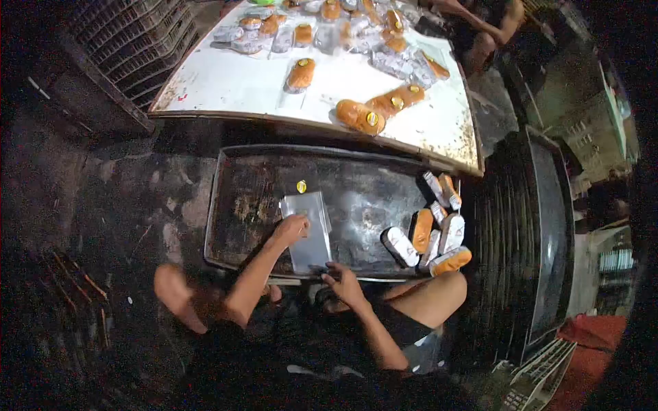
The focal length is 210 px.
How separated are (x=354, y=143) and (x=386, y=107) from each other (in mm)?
191

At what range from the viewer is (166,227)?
0.719m

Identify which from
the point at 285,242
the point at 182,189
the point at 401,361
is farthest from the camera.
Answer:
the point at 182,189

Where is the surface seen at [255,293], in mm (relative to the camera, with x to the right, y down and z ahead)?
(-148, 177, 412)

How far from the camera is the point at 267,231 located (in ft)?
2.044

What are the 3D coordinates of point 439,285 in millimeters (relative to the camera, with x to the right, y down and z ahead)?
(308, 200, 484)

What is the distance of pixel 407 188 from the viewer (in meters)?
0.680

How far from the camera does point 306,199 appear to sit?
2.123 ft

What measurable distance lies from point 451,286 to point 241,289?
525 mm

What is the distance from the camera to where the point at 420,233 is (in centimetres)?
62.5

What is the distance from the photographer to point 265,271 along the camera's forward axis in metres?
0.463

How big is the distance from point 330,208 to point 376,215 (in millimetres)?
148

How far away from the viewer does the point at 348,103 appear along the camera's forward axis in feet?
1.685

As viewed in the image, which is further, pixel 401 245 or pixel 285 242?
pixel 401 245

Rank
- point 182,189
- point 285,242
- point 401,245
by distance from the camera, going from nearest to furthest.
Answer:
point 285,242 < point 401,245 < point 182,189

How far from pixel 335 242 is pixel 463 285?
402mm

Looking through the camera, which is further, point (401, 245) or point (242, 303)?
point (401, 245)

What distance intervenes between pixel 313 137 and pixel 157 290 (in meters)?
0.651

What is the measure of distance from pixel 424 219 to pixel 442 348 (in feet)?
2.140

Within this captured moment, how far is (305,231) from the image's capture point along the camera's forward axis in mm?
604

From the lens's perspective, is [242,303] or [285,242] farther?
[285,242]

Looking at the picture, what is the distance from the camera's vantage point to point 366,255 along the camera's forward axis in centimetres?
62.9

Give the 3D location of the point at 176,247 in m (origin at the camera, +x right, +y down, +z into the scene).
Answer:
(-0.617, 0.150, 0.711)
